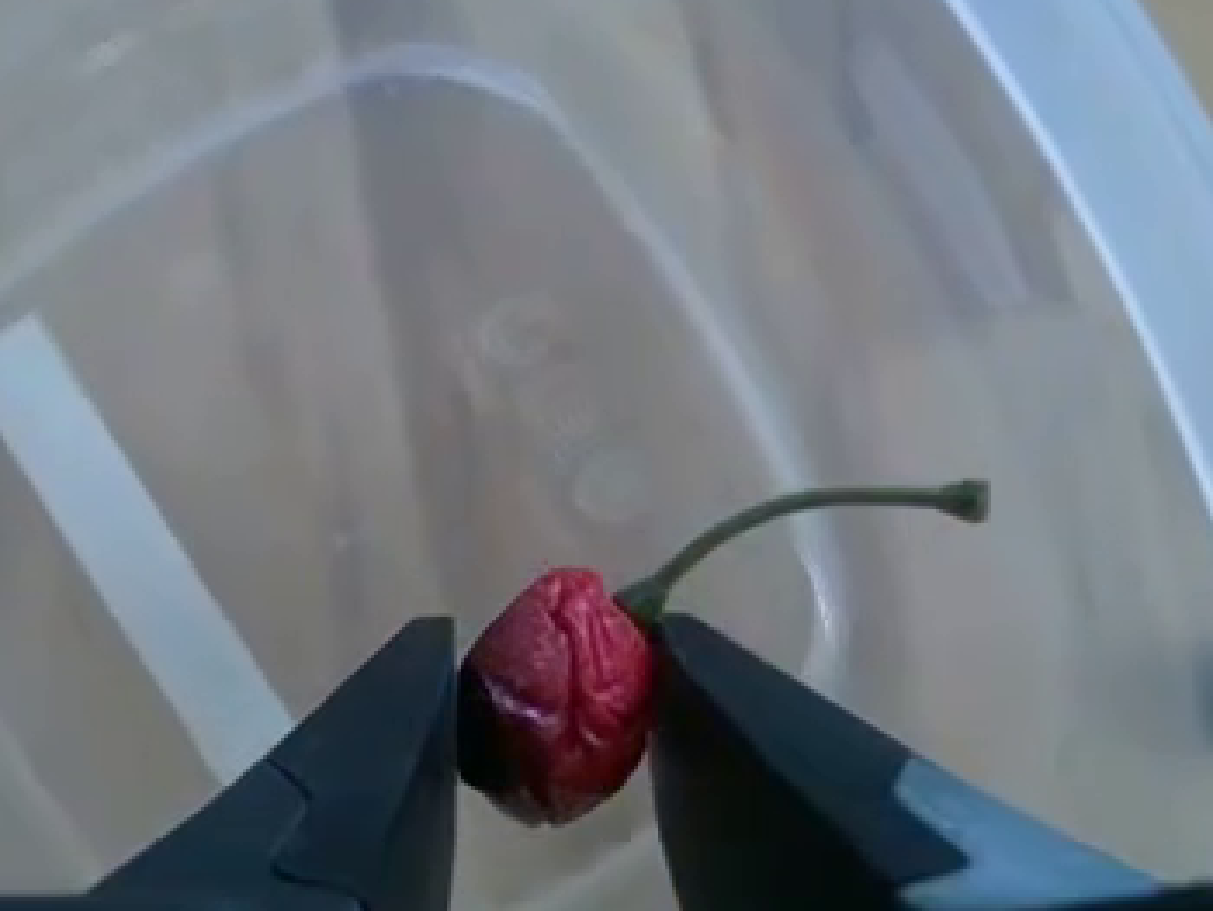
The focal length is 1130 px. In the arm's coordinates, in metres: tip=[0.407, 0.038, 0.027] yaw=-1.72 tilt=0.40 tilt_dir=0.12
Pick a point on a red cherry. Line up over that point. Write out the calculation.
Red cherry: at (556, 691)
Going straight down, the gripper lands at: (571, 663)
Gap right in the picture ≈ -0.001 m
Gap up in the picture ≈ 0.000 m
Picture right, in the arm's axes = (cos(yaw), sin(yaw)) = (cos(-1.72), sin(-1.72)) = (-0.149, -0.989)
Picture up, in the arm's axes = (-sin(yaw), cos(yaw)) = (0.989, -0.149)
Move = gap right · picture right + gap up · picture up = -0.001 · (-0.149, -0.989) + 0.000 · (0.989, -0.149) = (0.000, 0.001) m
Goal = tip + move = (0.407, 0.038) + (0.000, 0.001) = (0.407, 0.039) m
Length of the move = √(0.000² + 0.001²) = 0.001 m
Lined up to begin with (within 0.02 m)? 0.001 < 0.02, so yes
